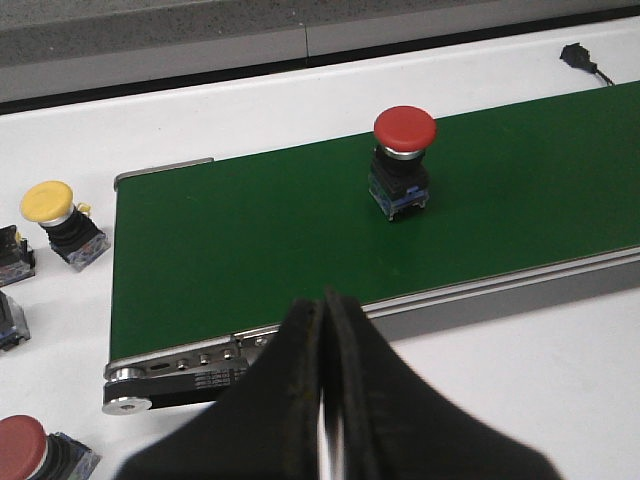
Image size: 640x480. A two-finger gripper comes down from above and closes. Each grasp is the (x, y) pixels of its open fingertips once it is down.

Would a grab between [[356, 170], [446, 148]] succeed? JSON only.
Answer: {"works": true}

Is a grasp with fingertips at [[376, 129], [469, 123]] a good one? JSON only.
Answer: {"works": false, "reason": "slips"}

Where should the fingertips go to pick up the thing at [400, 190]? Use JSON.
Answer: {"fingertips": [[355, 154], [447, 163]]}

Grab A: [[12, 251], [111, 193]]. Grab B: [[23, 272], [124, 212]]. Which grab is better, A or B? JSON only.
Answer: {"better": "A", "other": "slips"}

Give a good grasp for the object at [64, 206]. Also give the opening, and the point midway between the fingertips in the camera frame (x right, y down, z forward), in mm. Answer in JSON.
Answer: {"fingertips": [[28, 244], [97, 200]], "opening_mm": 60, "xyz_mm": [-204, 3, 394]}

